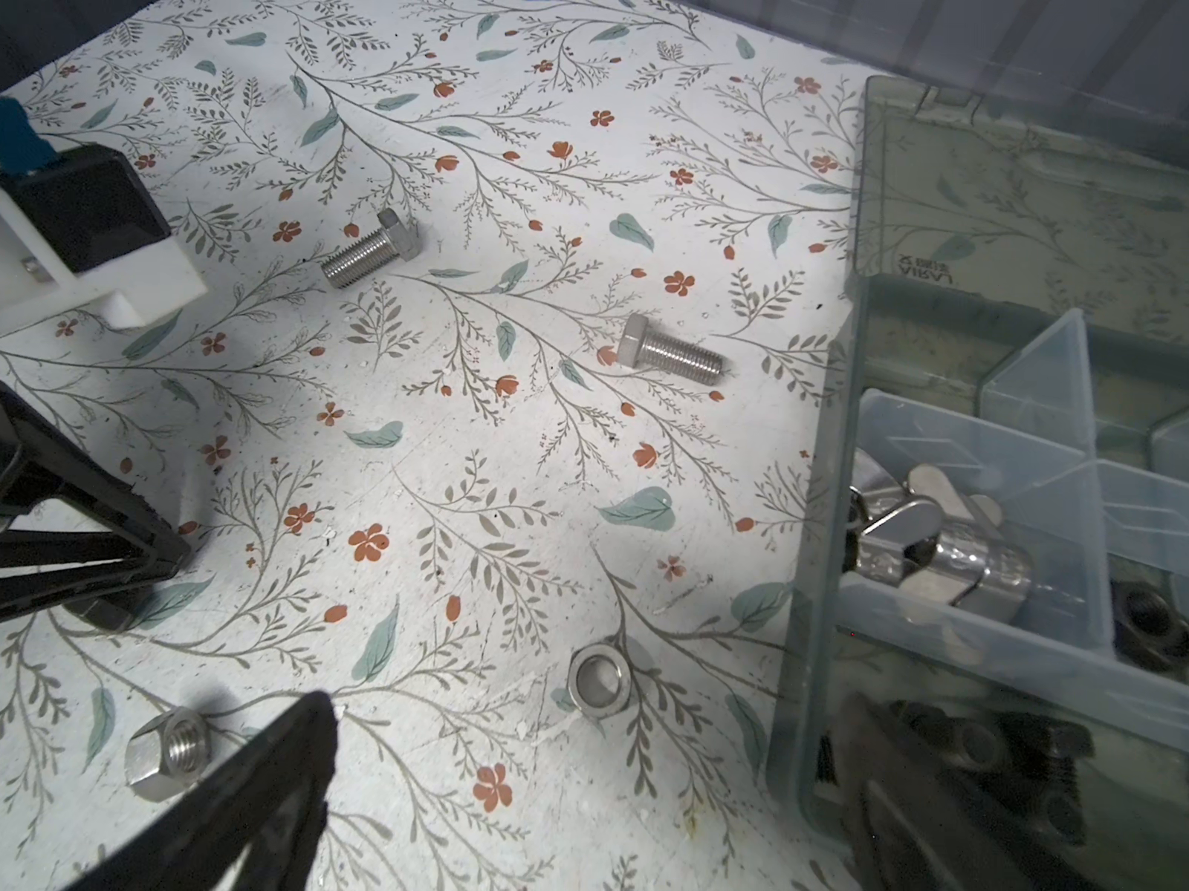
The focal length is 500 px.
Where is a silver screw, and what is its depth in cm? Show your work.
Position in the image: (668, 354)
Opposite edges: (622, 336), (721, 369)
Apparent size = sqrt((721 - 622)^2 + (369 - 336)^2) = 104 px
Actual size: about 5.0 cm
Depth = focal length * actual size / apparent size = 500 * 5.0 / 104 = 24.0 cm
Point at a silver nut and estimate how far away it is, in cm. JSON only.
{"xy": [168, 750], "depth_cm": 17.1}
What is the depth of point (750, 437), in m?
0.238
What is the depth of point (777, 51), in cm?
36.7
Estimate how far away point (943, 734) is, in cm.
17.1
